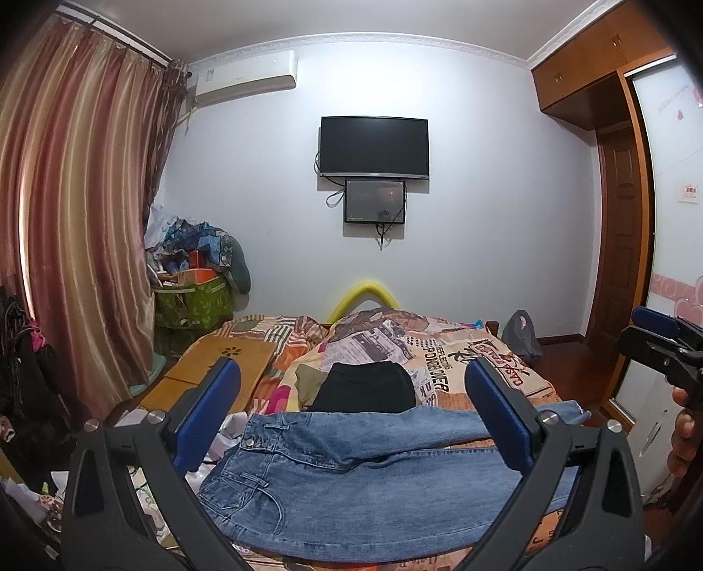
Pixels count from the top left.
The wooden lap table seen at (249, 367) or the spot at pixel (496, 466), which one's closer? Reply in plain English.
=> The closer one is the spot at pixel (496, 466).
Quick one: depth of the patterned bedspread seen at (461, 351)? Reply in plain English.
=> It's about 2.8ft away.
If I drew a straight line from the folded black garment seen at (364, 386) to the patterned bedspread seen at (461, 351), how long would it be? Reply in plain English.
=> 1.3ft or so.
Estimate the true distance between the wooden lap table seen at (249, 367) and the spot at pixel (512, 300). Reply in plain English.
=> Close to 6.4ft.
